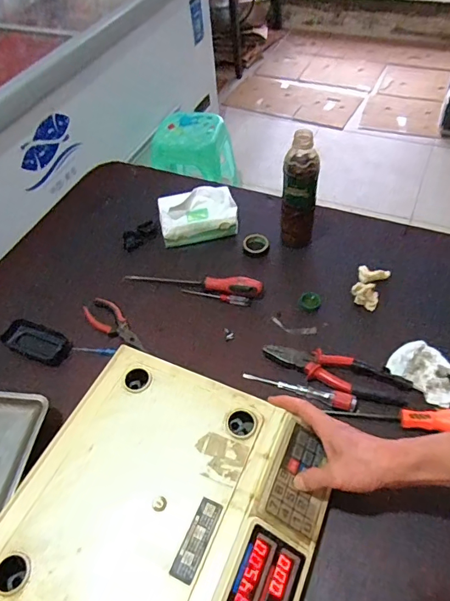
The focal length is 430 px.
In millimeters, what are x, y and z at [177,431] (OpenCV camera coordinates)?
(-58, 160, 528)

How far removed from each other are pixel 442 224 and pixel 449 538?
5.204ft

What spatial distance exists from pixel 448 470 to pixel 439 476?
0.010 meters

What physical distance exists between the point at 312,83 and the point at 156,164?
141.8 cm

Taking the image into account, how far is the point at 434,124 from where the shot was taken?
87.51 inches

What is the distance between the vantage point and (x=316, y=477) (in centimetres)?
47.9

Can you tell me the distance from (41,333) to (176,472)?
1.176ft

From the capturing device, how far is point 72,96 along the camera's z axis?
71.80 inches

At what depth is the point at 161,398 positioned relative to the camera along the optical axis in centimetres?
55.5

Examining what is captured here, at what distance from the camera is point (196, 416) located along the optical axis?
537 millimetres

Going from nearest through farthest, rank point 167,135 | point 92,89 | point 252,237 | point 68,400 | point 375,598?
point 375,598
point 68,400
point 252,237
point 167,135
point 92,89

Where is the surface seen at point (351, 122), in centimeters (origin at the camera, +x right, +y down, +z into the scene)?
(65.7, -92.5, 224.6)

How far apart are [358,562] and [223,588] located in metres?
0.173

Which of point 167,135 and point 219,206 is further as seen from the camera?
point 167,135

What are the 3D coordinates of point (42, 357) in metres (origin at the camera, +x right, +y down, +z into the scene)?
(-0.292, 0.091, 0.693)

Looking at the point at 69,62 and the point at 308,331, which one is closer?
the point at 308,331

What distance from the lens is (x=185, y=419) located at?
0.536 m

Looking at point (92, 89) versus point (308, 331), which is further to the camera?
point (92, 89)

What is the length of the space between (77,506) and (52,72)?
5.695 feet

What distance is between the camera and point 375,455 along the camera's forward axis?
44.7 cm

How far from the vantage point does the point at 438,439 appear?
1.415 feet

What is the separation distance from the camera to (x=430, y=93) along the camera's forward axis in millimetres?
2361

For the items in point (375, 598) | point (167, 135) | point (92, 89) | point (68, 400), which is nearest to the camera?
point (375, 598)
